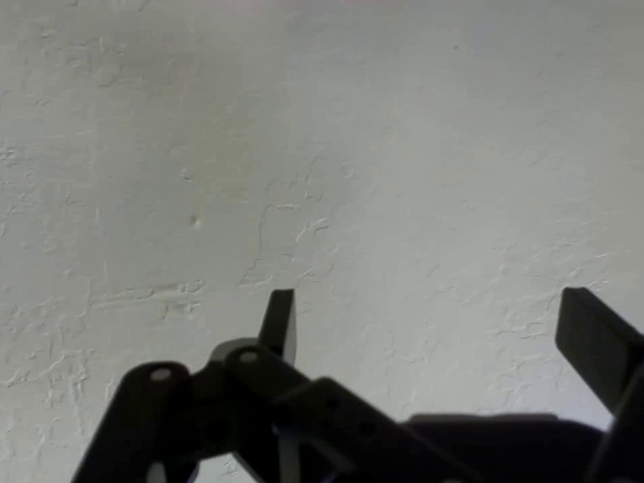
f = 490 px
<question>Farther one, pixel (635,61) or pixel (255,41)?</question>
<answer>Pixel (635,61)</answer>
<question>Say the depth of pixel (131,349).</question>
<answer>About 34.4 cm</answer>
<question>Is pixel (323,241) more distant from the camera than 20 cm? Return a boolean.</question>
<answer>True</answer>
<question>Taking 20 cm as the threshold, is pixel (271,196) beyond it from the camera? Return a boolean.</question>
<answer>True</answer>
<question>How far from the camera would you say pixel (400,91) is?</question>
<answer>About 37.8 cm</answer>
<question>I'm checking: pixel (551,49) further than 60 cm from the camera? Return a boolean.</question>
<answer>False</answer>
